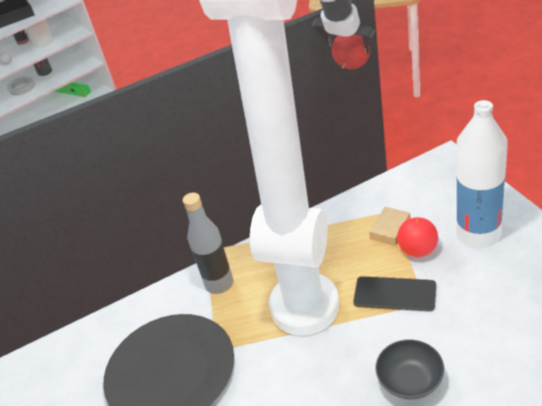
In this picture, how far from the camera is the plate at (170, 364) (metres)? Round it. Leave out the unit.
1.3
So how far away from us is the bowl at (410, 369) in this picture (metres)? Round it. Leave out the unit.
1.2
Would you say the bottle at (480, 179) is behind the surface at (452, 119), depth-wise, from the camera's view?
Nope
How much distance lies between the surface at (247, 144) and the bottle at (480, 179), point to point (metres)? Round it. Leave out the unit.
0.7
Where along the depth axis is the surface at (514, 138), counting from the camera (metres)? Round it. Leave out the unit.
2.7
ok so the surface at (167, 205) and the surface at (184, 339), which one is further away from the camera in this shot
surface at (167, 205)
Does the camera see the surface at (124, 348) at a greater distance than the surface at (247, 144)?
Nope
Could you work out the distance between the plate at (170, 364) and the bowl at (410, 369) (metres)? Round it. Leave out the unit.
0.4
